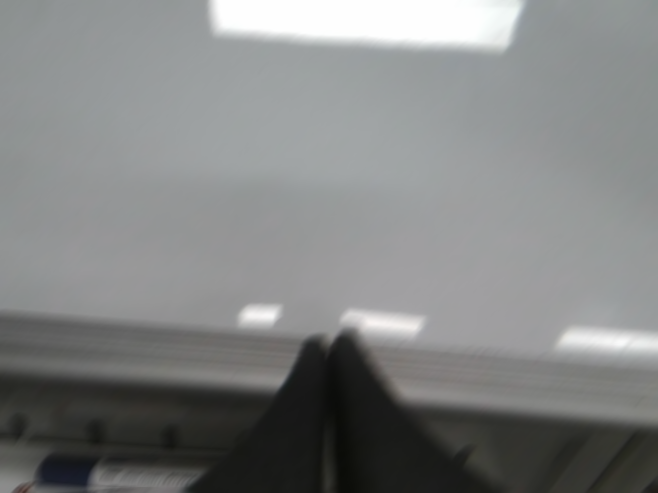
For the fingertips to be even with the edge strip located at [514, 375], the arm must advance 4 cm.
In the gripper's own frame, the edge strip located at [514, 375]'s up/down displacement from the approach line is 3 cm down.
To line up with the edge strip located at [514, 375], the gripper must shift right.
